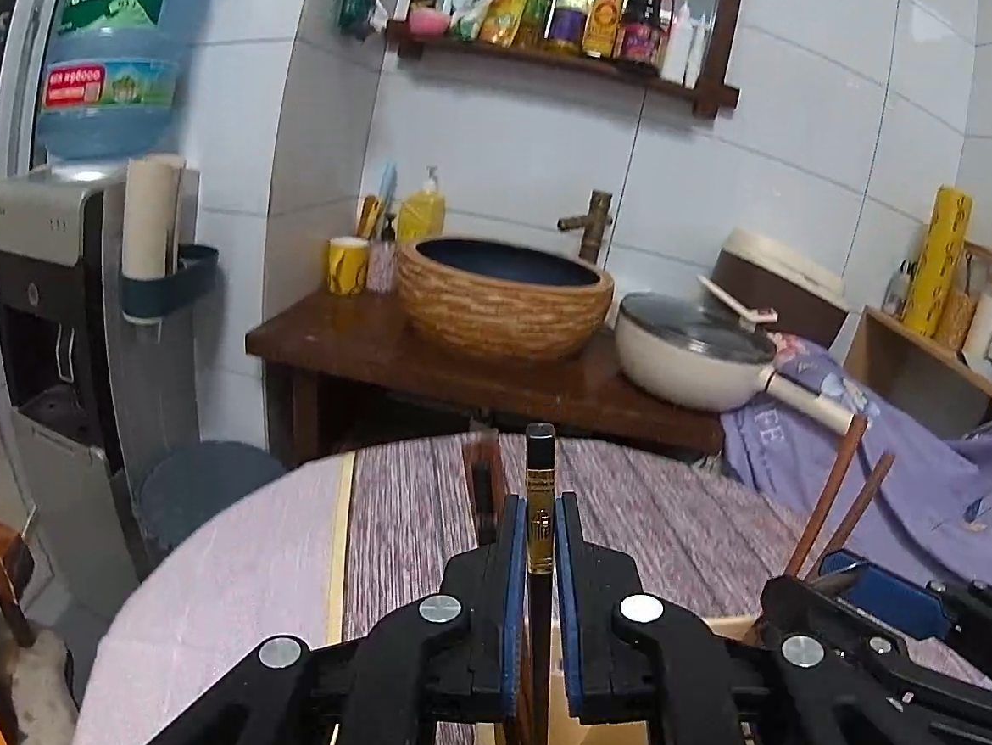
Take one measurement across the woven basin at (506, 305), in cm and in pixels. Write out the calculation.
Physical span ≈ 35.4 cm
Opposite edges: (394, 281), (602, 323)
Span in the image = sqrt((602 - 394)^2 + (323 - 281)^2) = 212 px
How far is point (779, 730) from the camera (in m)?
0.054
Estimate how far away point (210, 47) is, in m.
0.616
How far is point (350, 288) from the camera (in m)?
1.010
